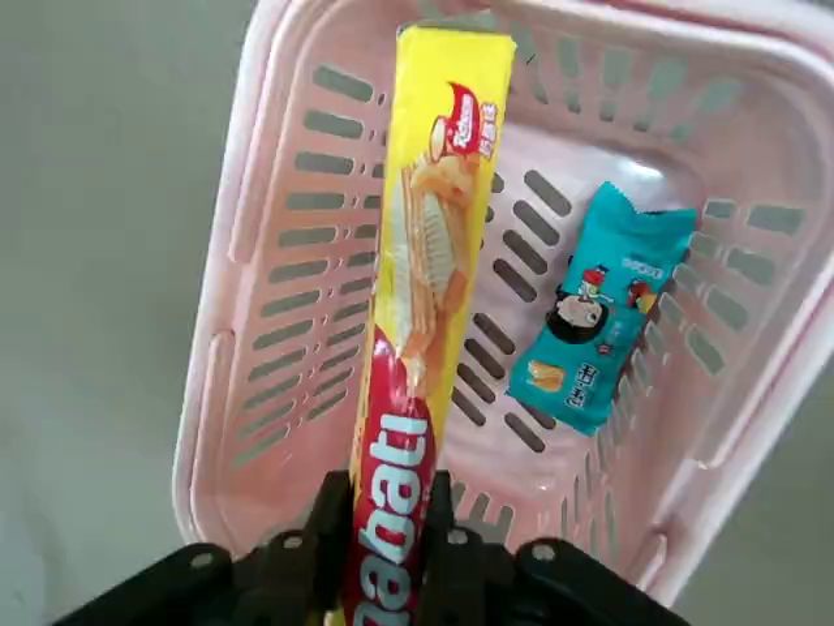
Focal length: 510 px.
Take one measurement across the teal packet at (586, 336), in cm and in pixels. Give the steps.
True size ≈ 12.2 cm
Opposite edges: (550, 414), (644, 212)
Size in the image = √((644 - 550)² + (414 - 212)²) = 223 px
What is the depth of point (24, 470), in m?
0.522
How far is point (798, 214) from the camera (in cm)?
15.0
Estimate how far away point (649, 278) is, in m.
0.251
